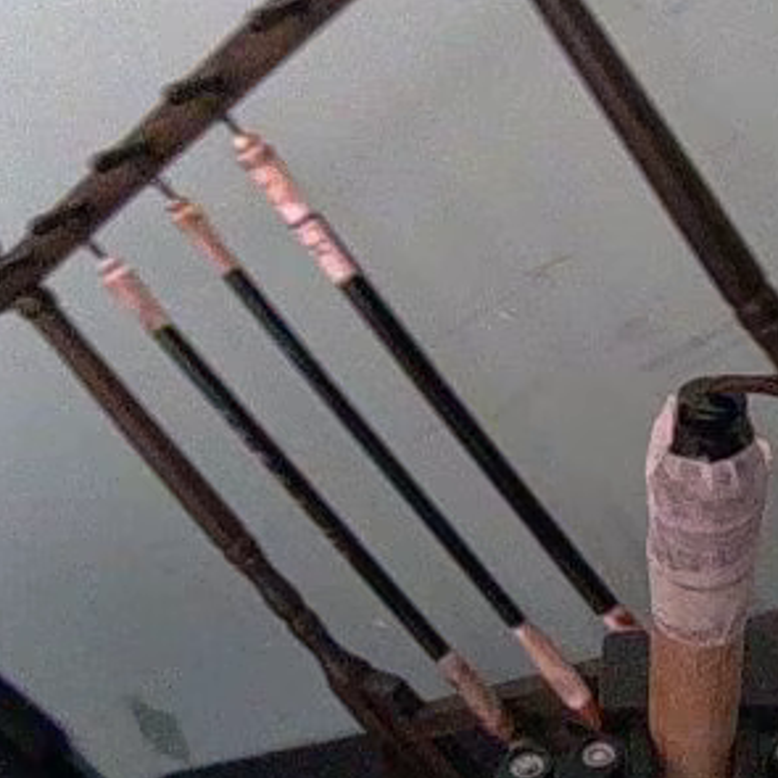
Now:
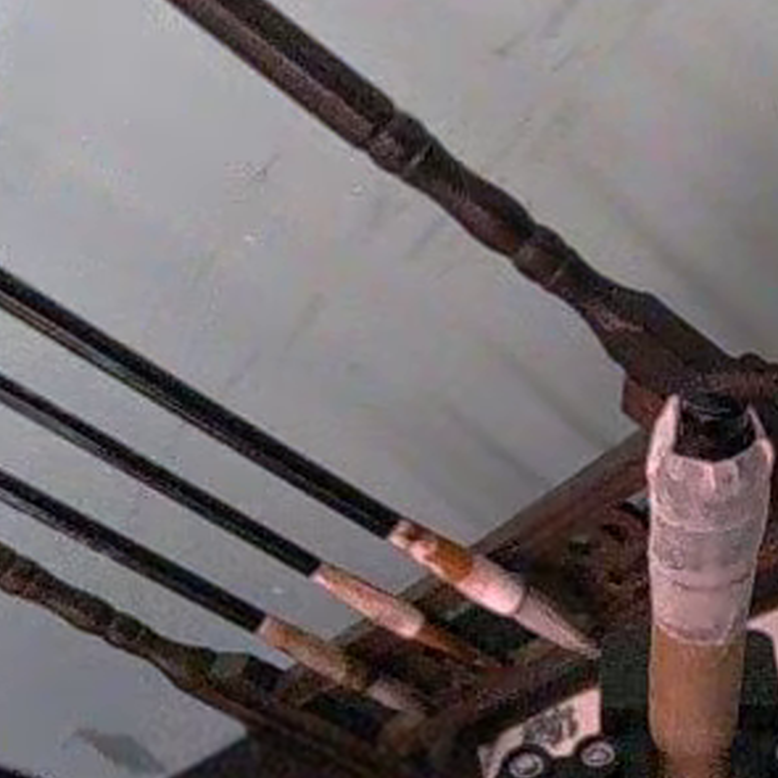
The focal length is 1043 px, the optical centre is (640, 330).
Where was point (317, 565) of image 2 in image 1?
[521, 622]
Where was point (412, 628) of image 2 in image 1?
[579, 701]
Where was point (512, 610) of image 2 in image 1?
hidden
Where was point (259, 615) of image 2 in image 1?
[445, 649]
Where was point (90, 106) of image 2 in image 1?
[424, 174]
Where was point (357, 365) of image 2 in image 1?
[551, 448]
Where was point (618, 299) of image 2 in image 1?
out of view
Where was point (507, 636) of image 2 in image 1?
hidden
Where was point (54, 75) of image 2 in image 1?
[406, 142]
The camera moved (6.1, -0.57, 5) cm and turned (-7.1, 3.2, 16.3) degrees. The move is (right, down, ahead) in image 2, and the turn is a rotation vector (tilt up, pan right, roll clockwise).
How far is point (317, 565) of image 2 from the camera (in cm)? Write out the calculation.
Same point in image 1: (521, 622)
Lens distortion: small
With the camera's turn undone = (521, 622) rotated by (7.1, -3.2, -16.3) degrees = (534, 519)
Shift in x = 534 - 317 = 217 px
Pixels from centre = 534 - 640 = -106 px
Depth = (focal length · move right - pixels from centre · move ahead) / shift = (1043 · 6.1 - (-106) · 5) / 217 = (6362.3 - (-530)) / 217 = 6892.3 / 217 = 31.8 cm
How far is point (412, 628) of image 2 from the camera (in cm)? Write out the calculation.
Same point in image 1: (579, 701)
Lens distortion: small
With the camera's turn undone = (579, 701) rotated by (7.1, -3.2, -16.3) degrees = (610, 573)
Shift in x = 610 - 412 = 198 px
Pixels from centre = 610 - 640 = -30 px
Depth = (focal length · move right - pixels from centre · move ahead) / shift = (1043 · 6.1 - (-30) · 5) / 198 = (6362.3 - (-150)) / 198 = 6512.3 / 198 = 32.9 cm
